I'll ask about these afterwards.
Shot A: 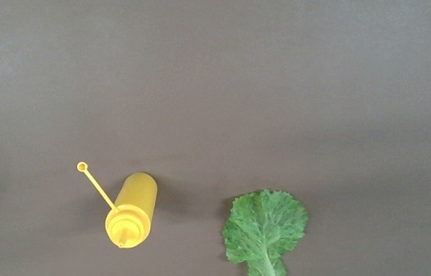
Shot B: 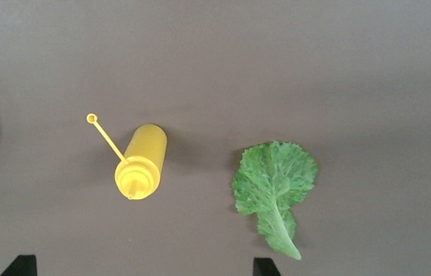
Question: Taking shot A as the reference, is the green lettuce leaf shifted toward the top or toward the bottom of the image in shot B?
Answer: toward the top

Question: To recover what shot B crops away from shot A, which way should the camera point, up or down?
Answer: up

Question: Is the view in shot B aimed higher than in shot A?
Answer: no

